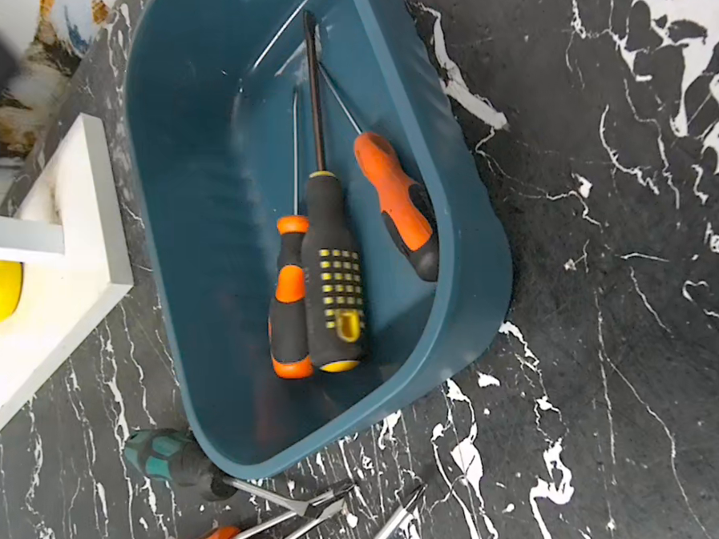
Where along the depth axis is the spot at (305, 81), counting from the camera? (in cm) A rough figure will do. 33 centimeters.
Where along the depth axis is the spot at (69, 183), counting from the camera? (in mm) 519 millimeters.
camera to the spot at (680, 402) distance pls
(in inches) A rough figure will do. 7 inches.
